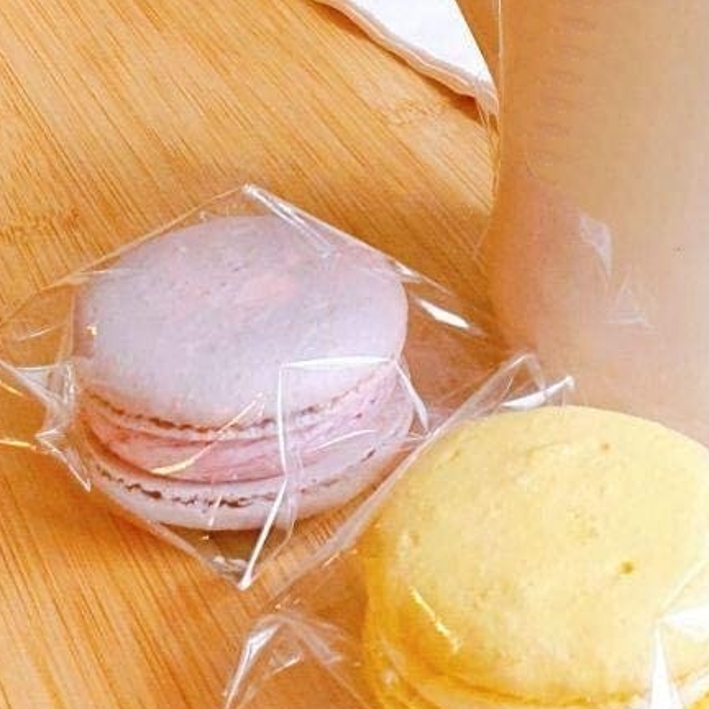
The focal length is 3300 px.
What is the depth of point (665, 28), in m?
0.443
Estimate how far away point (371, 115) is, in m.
0.576
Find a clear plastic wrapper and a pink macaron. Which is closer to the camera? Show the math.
Clear plastic wrapper: pixel (553, 617), depth: about 41.6 cm
Pink macaron: pixel (242, 371), depth: about 46.1 cm
Comparison: 41.6 < 46.1
Closer: clear plastic wrapper
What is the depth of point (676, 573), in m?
0.420
